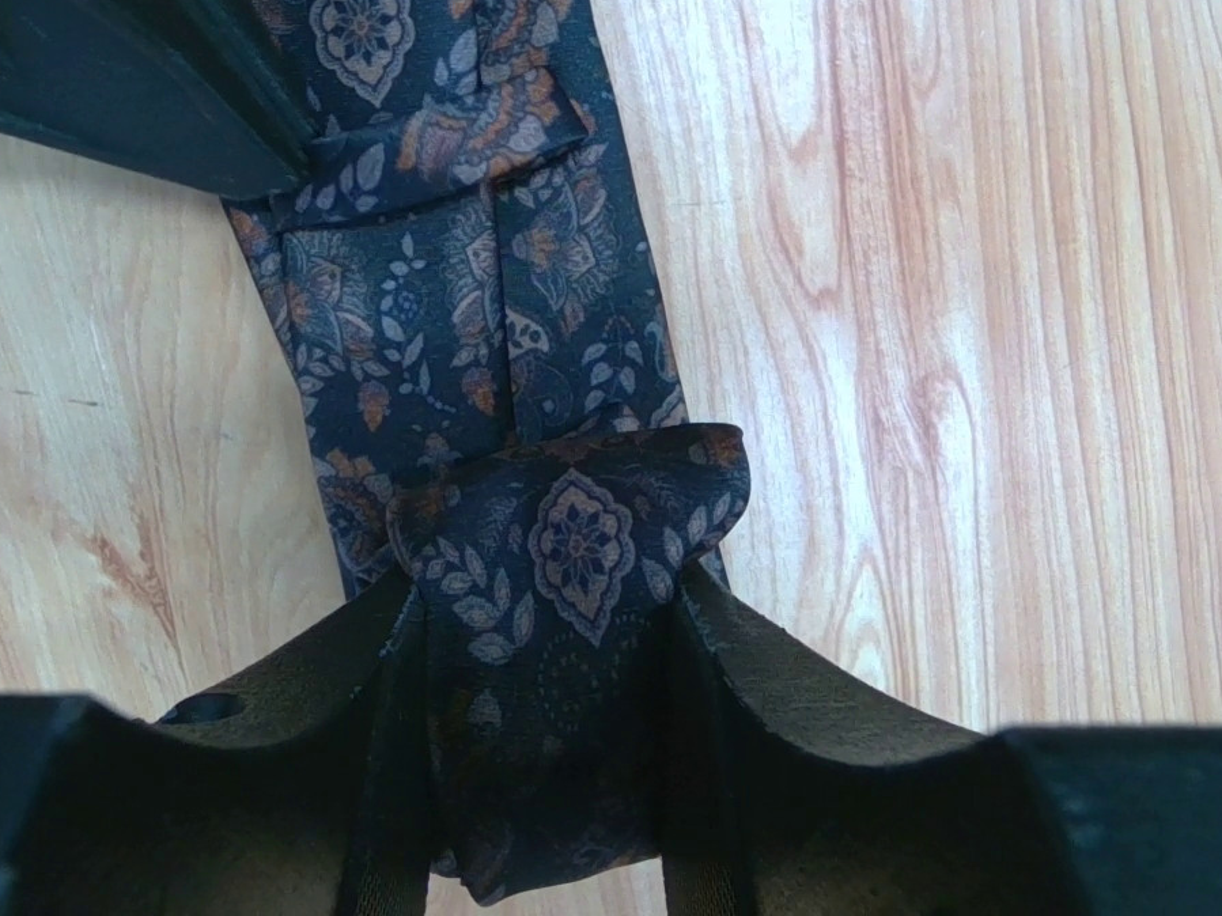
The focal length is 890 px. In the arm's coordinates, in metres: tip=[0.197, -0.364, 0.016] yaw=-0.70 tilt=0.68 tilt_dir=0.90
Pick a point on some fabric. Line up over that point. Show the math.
Fabric: at (451, 261)
Where the gripper would land: (552, 547)
Offset right in the image ≈ -0.017 m
Offset up in the image ≈ 0.048 m
Image right, in the arm's axes = (cos(yaw), sin(yaw)) = (cos(-0.70), sin(-0.70)) = (0.765, -0.644)
Image up, in the arm's axes = (-sin(yaw), cos(yaw)) = (0.644, 0.765)
Move = offset right * image right + offset up * image up = -0.017 * (0.765, -0.644) + 0.048 * (0.644, 0.765) = (0.018, 0.048) m
Goal = tip + move = (0.197, -0.364) + (0.018, 0.048) = (0.215, -0.316) m
Length of the move = sqrt(0.018^2 + 0.048^2) = 0.051 m
Lined up before the move (within 0.02 m)? 0.051 >= 0.02, so no
